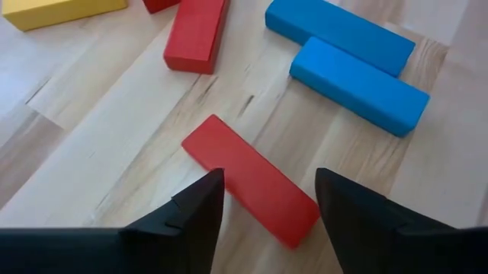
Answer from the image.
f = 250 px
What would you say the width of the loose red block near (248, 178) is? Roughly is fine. Around 1in, I'd say.
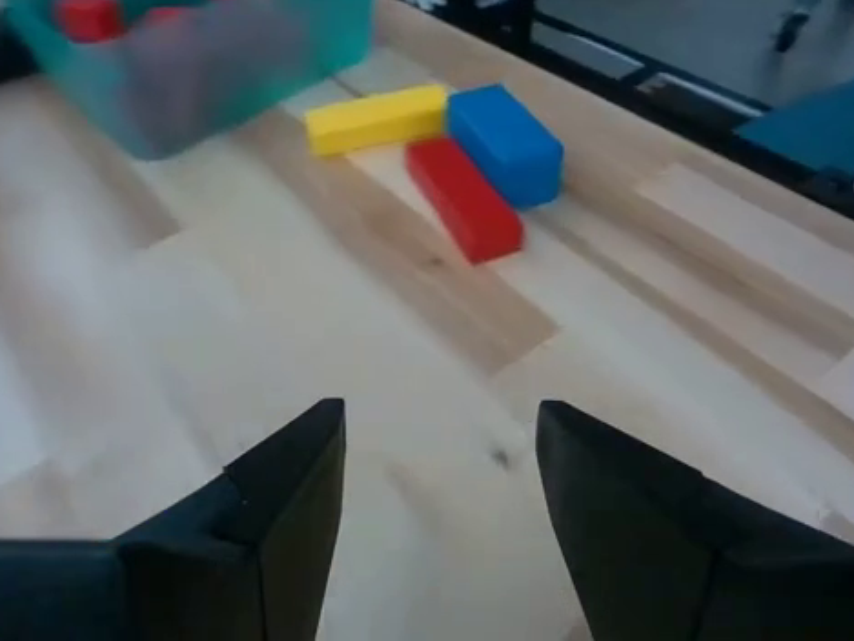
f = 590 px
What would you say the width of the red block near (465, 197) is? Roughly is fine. Around 1in, I'd say.
